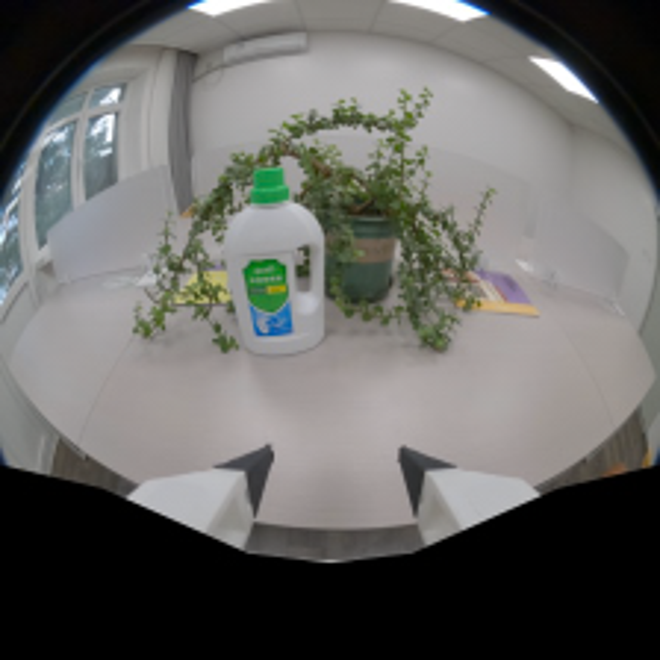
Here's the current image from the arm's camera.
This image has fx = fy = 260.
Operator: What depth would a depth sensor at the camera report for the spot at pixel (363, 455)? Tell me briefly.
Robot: Somewhere near 262 mm.
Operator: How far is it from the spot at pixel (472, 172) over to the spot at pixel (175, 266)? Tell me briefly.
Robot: approx 651 mm
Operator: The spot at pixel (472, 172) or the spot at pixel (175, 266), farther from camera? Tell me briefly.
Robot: The spot at pixel (472, 172) is further.
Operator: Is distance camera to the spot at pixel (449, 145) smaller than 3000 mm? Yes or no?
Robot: Yes
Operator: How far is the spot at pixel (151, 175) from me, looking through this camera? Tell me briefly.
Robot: Roughly 470 mm.
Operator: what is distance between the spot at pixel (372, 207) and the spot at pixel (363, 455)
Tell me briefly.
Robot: Best guess: 362 mm.
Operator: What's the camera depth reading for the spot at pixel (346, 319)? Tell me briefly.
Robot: The depth is 446 mm.
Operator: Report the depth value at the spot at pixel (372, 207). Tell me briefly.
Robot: Close to 382 mm.
